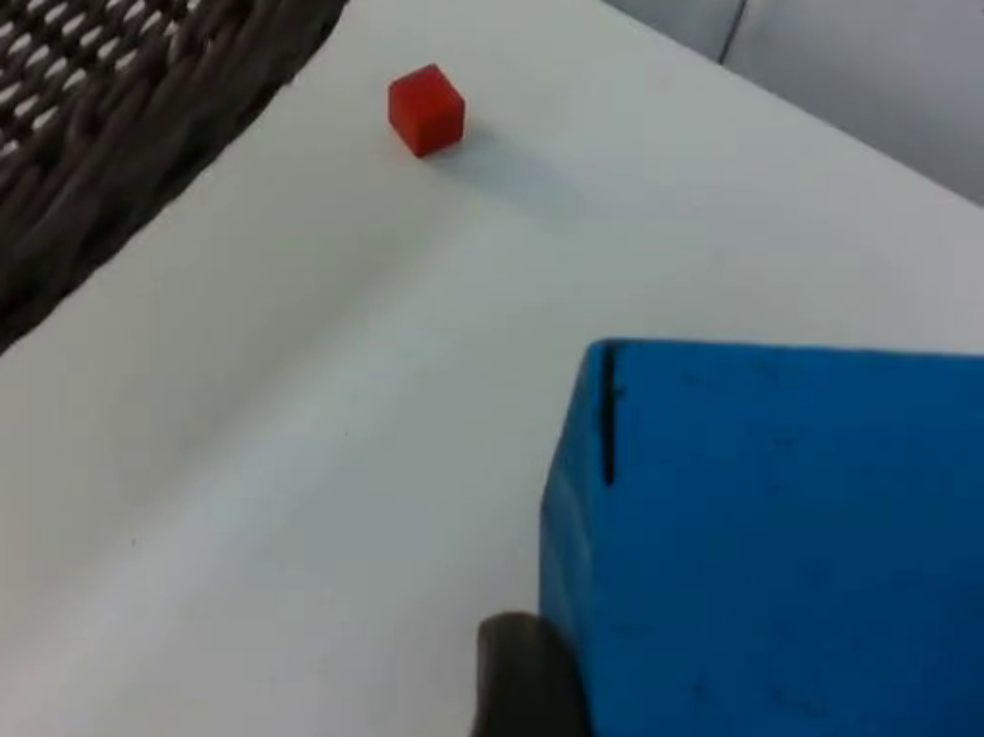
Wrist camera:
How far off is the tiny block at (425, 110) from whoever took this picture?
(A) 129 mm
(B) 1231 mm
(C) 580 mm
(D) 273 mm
(C)
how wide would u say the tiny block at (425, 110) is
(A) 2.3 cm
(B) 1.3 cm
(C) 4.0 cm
(C)
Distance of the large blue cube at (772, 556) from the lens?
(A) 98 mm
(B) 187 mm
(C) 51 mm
(A)
